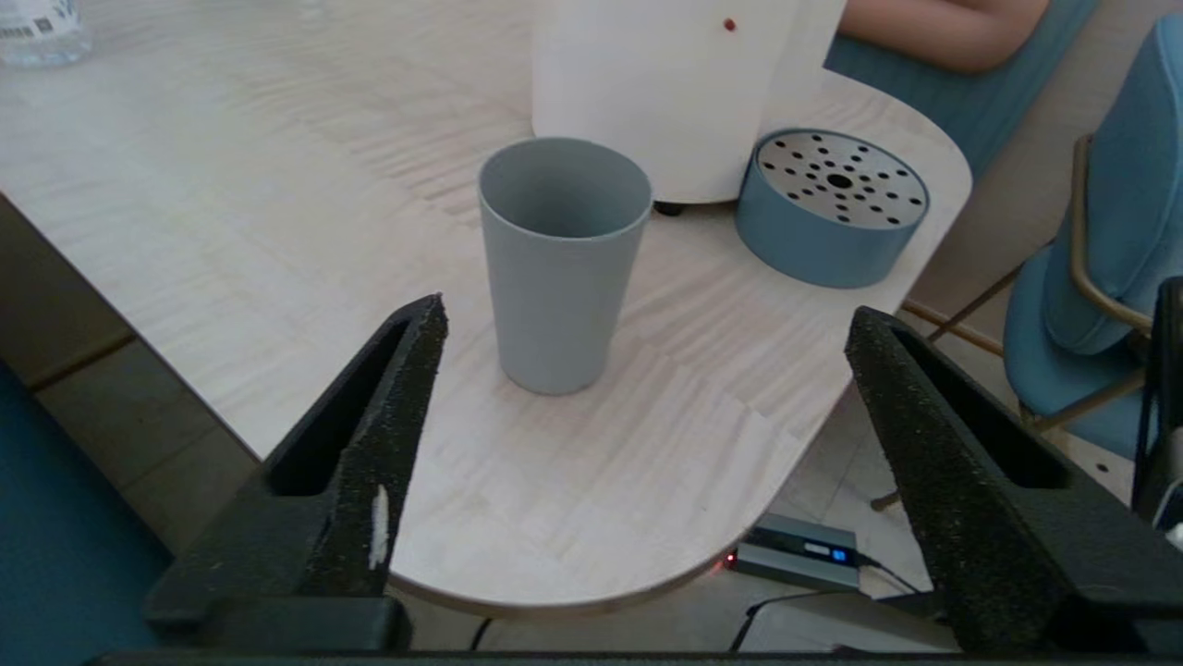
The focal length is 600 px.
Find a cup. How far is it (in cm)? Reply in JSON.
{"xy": [561, 263], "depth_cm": 25.7}
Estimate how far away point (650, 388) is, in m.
0.341
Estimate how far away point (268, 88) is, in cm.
53.4
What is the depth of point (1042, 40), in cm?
100.8
